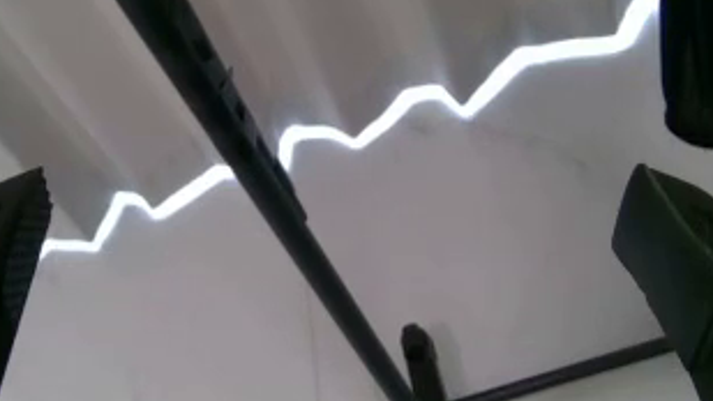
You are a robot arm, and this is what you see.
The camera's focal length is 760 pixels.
foreground pick, the spot at pixel (114, 97) vs the spot at pixel (688, 307): the spot at pixel (688, 307)
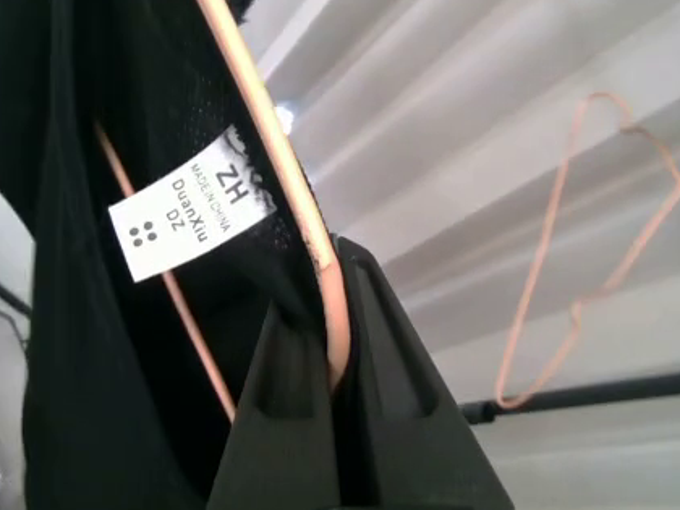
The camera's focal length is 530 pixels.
foreground pick, the spot at pixel (323, 130) vs the spot at pixel (405, 13): the spot at pixel (405, 13)
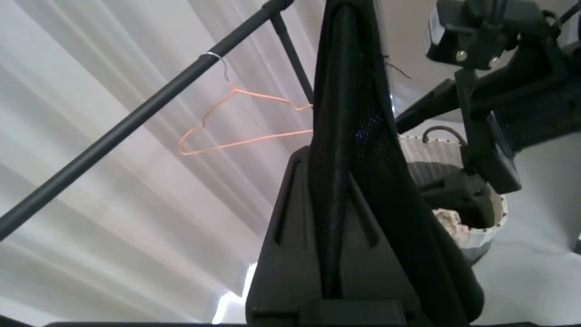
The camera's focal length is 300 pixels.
foreground pick, the spot at pixel (52, 113) vs the spot at pixel (211, 247): the spot at pixel (52, 113)
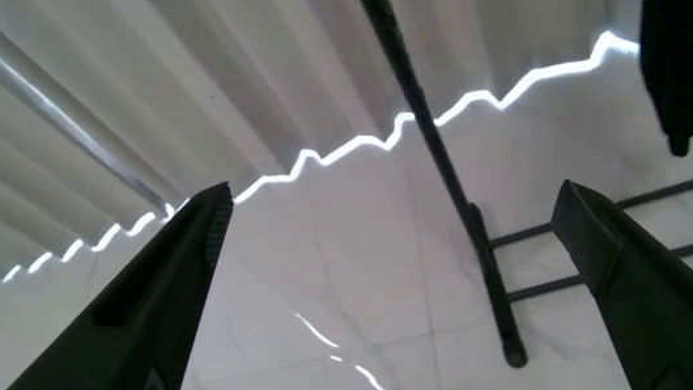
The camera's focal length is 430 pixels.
foreground pick, the spot at pixel (41, 217) vs the spot at pixel (526, 276): the spot at pixel (526, 276)
